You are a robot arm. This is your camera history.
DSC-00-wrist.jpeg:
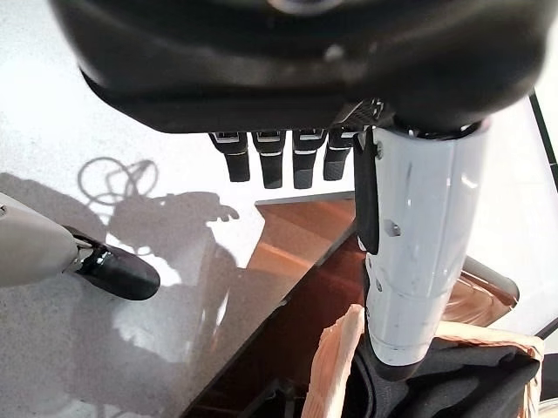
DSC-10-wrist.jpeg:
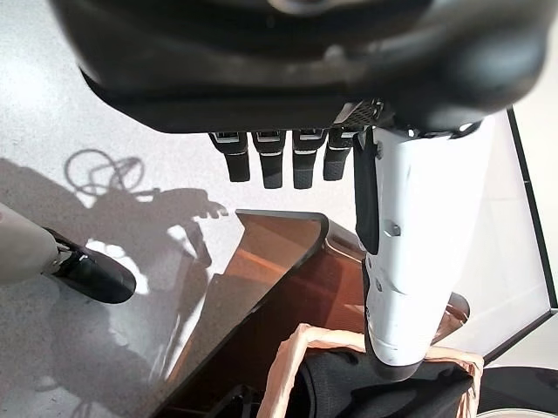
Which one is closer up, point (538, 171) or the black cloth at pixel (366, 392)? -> the black cloth at pixel (366, 392)
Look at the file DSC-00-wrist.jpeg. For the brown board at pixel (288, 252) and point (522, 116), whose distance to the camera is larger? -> point (522, 116)
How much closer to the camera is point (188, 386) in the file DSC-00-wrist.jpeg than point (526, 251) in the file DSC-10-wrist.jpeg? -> 81.4 cm
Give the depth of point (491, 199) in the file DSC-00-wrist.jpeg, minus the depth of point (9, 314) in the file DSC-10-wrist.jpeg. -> 63.2 cm
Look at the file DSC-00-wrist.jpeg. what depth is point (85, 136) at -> around 47.5 cm
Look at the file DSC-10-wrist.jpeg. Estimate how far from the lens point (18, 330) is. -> around 42.1 cm
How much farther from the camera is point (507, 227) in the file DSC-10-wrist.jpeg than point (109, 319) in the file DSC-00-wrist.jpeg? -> 79.4 cm
